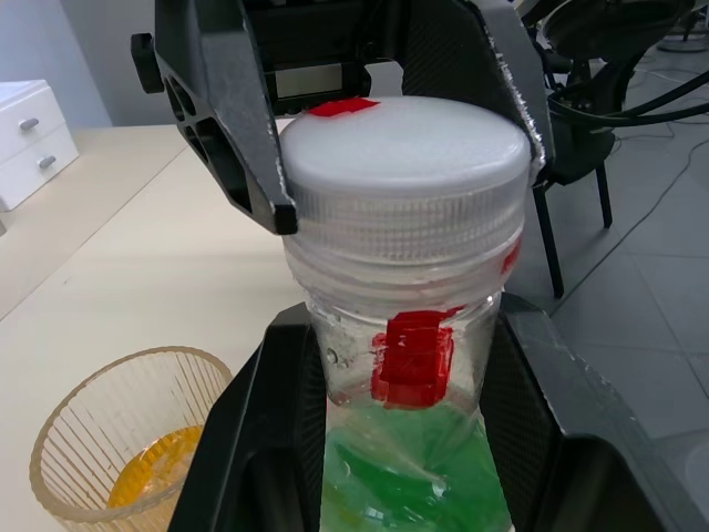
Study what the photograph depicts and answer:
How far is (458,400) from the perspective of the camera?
7.6 centimetres

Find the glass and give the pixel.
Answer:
(116, 443)

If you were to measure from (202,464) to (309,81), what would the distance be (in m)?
0.100

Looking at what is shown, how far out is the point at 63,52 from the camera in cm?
78.0

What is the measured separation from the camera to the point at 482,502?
9.0 cm

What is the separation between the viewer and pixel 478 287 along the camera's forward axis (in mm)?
61

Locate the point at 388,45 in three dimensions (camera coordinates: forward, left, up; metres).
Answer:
(0.114, -0.009, 0.058)

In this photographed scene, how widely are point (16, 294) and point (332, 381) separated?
0.409m

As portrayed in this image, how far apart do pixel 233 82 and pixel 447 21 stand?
0.046 m

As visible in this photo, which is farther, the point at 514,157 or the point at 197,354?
the point at 197,354

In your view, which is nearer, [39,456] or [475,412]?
[475,412]

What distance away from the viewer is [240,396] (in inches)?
2.49

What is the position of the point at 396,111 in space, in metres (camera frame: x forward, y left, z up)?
(0.065, -0.006, 0.023)

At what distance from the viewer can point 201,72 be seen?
6.5cm

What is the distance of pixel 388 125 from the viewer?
0.062m

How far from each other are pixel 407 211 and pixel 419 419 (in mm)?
41

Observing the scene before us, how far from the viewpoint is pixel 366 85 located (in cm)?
12.7

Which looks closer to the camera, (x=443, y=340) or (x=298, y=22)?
(x=443, y=340)
